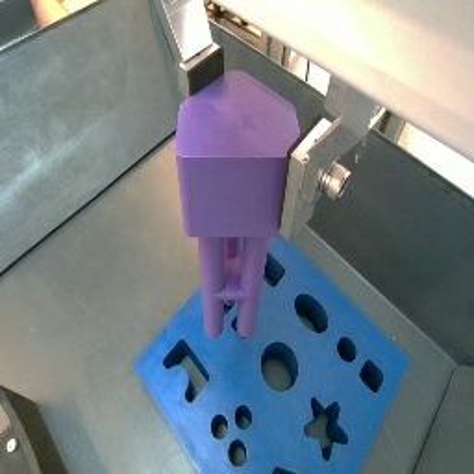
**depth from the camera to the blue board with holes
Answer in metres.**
~0.327 m

